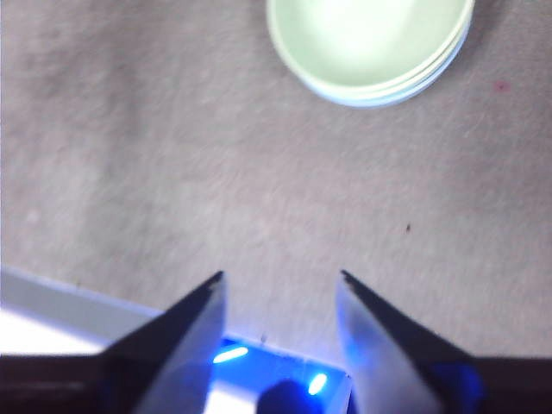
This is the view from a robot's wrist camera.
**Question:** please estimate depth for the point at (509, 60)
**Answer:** Approx. 0.308 m

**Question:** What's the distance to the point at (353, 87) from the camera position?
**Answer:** Approx. 0.269 m

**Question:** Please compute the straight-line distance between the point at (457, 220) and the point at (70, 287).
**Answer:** Approx. 0.399 m

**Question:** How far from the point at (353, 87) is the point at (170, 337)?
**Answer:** Approx. 0.230 m

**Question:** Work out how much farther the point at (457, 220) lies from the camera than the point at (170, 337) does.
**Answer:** Approx. 0.230 m

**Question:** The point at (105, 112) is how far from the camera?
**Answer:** Approx. 0.438 m

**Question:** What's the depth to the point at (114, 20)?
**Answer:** Approx. 0.446 m

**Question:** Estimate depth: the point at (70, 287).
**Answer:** Approx. 0.430 m

